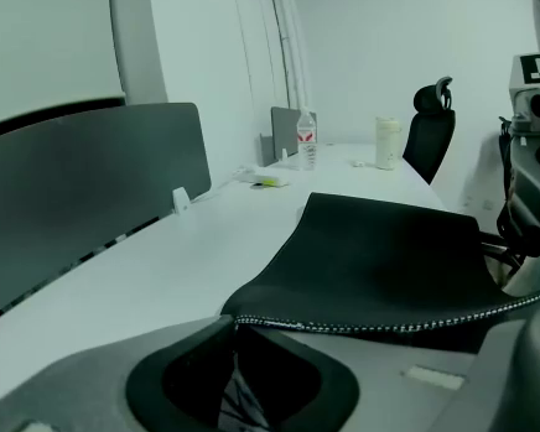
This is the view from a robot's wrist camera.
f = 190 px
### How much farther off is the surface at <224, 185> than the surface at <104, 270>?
37.3 cm

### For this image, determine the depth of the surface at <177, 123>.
36.6 cm

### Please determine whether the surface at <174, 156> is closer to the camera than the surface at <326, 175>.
Yes

